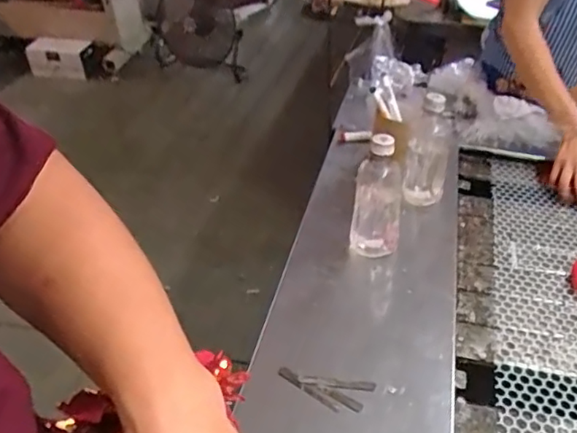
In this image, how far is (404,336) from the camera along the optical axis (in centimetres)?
69.1

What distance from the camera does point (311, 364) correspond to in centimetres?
66.4

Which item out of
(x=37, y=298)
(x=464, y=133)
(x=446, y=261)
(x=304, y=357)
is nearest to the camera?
(x=37, y=298)

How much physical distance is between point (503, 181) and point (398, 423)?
24.07 inches

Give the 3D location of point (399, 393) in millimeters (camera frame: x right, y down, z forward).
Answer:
(124, 199, 626)

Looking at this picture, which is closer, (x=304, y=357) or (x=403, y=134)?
(x=304, y=357)

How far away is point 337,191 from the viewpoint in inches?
37.49

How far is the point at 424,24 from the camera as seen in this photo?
5.576 feet

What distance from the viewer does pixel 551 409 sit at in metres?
0.632

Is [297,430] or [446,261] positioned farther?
[446,261]

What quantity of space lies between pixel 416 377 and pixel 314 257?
0.241m

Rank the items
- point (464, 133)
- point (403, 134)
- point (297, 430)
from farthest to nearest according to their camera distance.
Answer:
point (464, 133) > point (403, 134) > point (297, 430)

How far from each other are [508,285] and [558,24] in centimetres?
56.5

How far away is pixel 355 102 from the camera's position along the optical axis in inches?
49.74

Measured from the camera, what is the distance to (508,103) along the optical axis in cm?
121.3

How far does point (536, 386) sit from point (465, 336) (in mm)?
111

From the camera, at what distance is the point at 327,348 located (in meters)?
0.685

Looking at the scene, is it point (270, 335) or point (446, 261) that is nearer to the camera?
point (270, 335)

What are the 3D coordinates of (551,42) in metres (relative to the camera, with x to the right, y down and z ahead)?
(0.511, -0.338, 1.100)

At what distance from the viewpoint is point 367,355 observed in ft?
2.214

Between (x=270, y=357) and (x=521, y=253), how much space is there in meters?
0.449

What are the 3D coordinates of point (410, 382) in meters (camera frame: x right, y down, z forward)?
(0.138, 0.189, 0.634)

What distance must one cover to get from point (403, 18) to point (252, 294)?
96.8 cm
